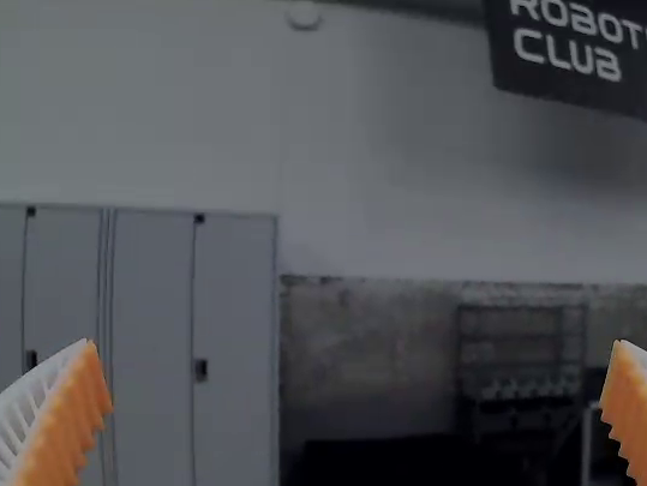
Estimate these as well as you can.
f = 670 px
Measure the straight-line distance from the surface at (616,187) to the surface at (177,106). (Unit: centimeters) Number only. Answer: 133
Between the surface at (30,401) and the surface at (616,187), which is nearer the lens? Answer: surface at (30,401)
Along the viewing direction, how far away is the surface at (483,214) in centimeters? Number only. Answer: 177
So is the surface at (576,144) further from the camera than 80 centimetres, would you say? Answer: yes
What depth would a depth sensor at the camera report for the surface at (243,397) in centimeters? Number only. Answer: 117
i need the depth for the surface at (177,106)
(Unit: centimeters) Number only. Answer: 163
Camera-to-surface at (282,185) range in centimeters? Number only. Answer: 166
